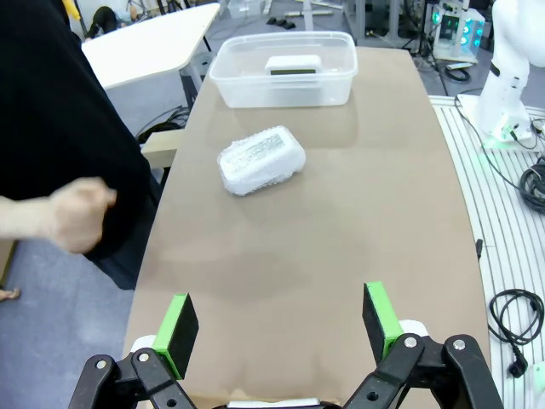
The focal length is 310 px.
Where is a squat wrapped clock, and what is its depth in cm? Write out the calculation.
Pixel: (260, 159)
Opposite edges: (221, 175), (301, 146)
Apparent span = sqrt((301 - 221)^2 + (175 - 146)^2) = 85 px
True span: about 15.2 cm
Depth = focal length * true span / apparent span = 310 * 15.2 / 85 = 55.4 cm
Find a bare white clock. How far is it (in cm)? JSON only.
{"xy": [293, 64], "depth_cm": 67.6}
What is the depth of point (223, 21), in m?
3.08
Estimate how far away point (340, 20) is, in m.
2.80
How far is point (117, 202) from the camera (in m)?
0.62
